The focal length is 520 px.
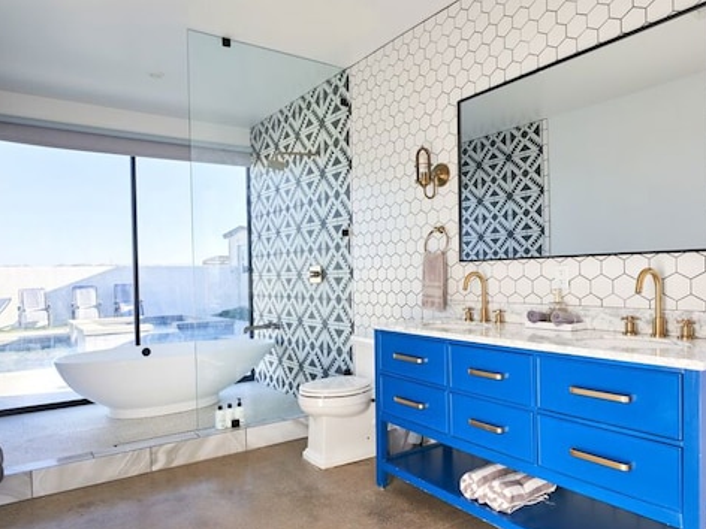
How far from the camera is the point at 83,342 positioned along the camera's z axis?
14.9 feet

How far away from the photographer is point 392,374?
268 centimetres

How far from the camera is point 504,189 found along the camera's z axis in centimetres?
275

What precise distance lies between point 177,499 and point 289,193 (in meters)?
2.17

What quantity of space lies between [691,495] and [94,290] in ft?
14.7

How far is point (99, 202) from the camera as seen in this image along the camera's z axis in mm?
4586

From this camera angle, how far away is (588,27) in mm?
2376

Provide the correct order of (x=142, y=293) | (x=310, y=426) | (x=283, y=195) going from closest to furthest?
(x=310, y=426) → (x=283, y=195) → (x=142, y=293)

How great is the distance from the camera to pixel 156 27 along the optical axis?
3.19m

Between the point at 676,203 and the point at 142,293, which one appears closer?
the point at 676,203

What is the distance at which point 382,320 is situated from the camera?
3550 mm

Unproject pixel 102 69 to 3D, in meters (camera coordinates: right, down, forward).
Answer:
(-1.82, -1.41, 3.74)

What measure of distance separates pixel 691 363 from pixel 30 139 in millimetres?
4558

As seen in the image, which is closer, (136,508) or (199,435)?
(136,508)

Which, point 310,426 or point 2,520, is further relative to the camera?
point 310,426

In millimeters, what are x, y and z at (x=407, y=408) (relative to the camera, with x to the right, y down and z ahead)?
(271, 725, 2588)

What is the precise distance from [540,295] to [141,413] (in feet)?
9.70

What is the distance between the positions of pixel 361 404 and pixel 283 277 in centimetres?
115

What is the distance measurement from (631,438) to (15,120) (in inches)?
180

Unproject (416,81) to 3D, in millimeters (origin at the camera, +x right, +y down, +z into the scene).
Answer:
(390, -1135, 3290)

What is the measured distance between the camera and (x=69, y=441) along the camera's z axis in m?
3.32

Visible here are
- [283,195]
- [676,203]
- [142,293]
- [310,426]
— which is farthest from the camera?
[142,293]

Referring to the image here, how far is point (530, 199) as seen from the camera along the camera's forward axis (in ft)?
8.62
